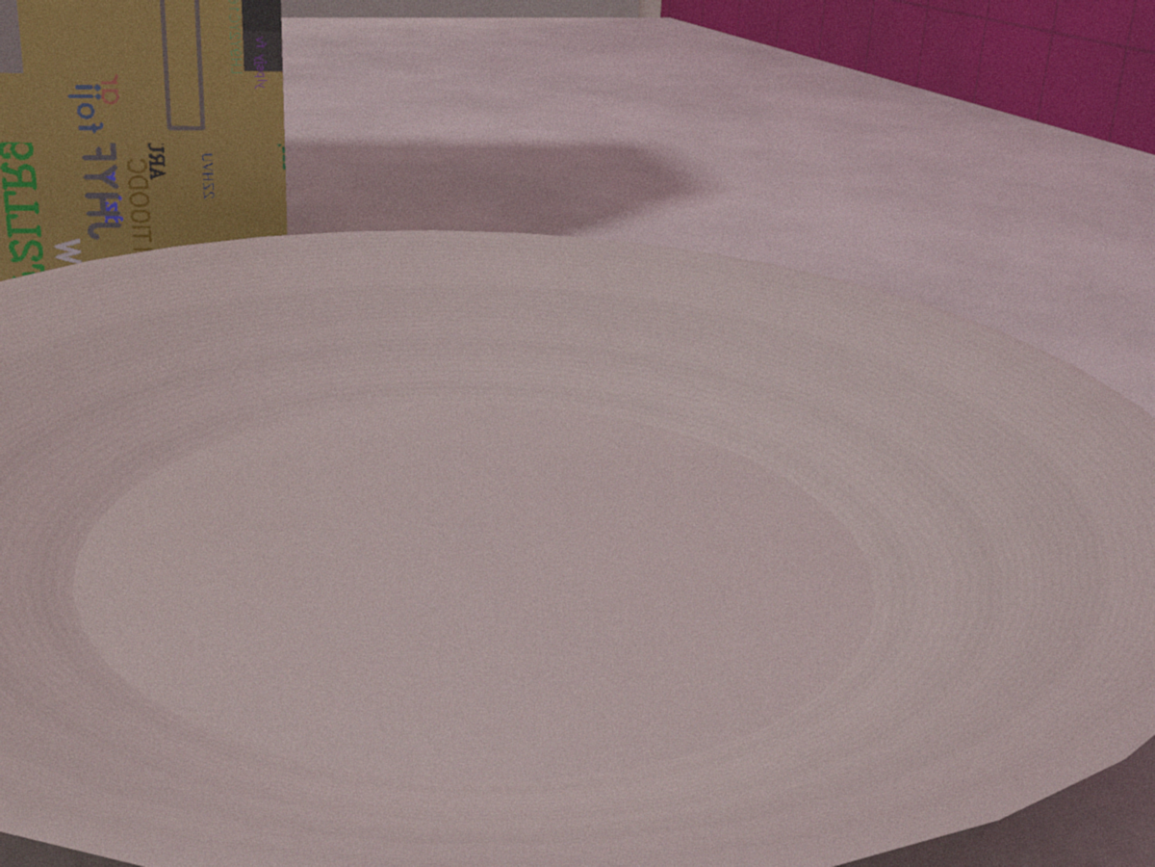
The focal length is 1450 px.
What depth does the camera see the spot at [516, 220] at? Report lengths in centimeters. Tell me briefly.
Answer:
Roughly 38.4cm from the viewpoint.
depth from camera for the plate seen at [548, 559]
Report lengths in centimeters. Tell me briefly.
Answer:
I'd say 19.8cm.
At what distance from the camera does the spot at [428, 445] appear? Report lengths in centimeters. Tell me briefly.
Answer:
Looks like 23.2cm.
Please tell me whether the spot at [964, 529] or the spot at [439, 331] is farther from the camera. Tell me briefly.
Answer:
The spot at [439, 331], by depth.
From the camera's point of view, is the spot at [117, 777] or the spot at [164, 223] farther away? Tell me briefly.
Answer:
Looks like the spot at [164, 223].
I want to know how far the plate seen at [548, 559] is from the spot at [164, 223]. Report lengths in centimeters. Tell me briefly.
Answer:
Close to 12.8cm.
